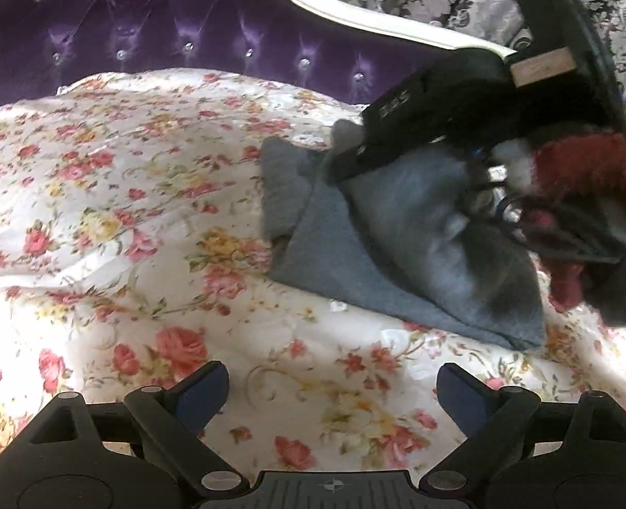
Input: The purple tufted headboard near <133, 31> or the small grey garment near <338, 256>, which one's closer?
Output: That would be the small grey garment.
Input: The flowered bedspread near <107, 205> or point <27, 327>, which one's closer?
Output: That would be point <27, 327>.
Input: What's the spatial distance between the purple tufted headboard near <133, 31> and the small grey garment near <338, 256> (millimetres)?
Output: Looks like 520 millimetres.
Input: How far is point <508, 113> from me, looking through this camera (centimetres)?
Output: 14 centimetres.
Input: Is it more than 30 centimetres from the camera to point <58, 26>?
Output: Yes
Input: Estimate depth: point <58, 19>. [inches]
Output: 15 inches.
